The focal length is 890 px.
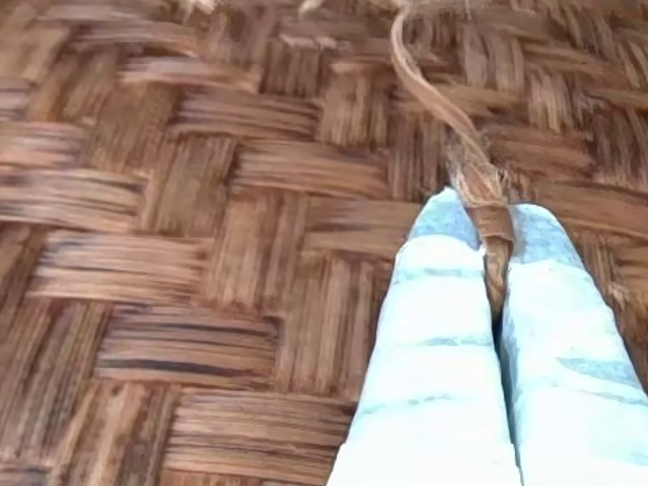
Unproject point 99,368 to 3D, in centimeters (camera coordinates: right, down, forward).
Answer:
(-3.2, 1.8, 13.1)

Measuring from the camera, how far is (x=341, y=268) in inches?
5.67

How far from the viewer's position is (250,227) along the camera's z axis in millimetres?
150

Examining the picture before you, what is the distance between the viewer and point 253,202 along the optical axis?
15.4 cm

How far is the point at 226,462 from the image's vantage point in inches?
4.80

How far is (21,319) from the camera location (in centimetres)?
13.6

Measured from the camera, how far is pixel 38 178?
15.7 cm

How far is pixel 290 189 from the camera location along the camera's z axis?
0.516ft

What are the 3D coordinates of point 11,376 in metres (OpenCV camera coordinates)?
(-0.044, 0.019, 0.130)

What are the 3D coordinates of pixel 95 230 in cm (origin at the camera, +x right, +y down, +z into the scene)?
(-3.7, -0.2, 14.8)

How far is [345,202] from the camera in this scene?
155mm

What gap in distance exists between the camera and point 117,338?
5.28 inches
